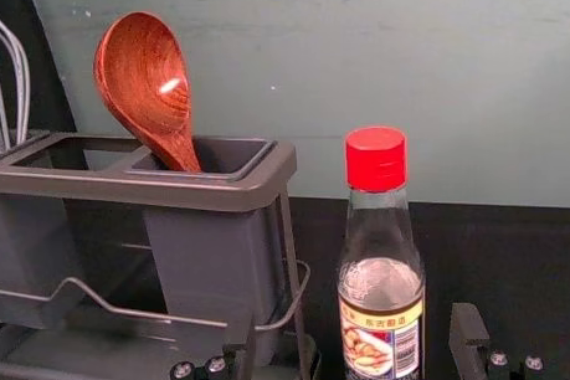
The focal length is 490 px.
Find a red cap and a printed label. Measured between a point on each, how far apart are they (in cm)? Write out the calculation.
Red cap: at (376, 147), depth ~ 22.6 cm
Printed label: at (383, 344), depth ~ 24.8 cm
Difference across the image ~ 10.1 cm
Depth difference = 24.8 - 22.6 = 2.2 cm
Distance = sqrt(difference across the image**2 + depth difference**2) = sqrt(10.1**2 + 2.2**2) = 10.3 cm
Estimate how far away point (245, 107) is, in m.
0.844
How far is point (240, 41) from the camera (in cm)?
79.9
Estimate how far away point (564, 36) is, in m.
0.694
